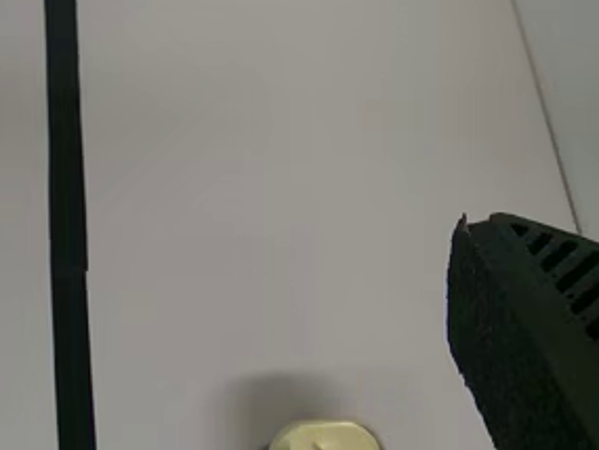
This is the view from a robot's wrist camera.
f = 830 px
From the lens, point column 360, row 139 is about 50.6 cm away.
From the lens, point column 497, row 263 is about 10.3 cm away.
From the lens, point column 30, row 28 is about 46.7 cm away.
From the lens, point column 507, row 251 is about 10.6 cm away.
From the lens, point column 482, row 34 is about 56.6 cm away.
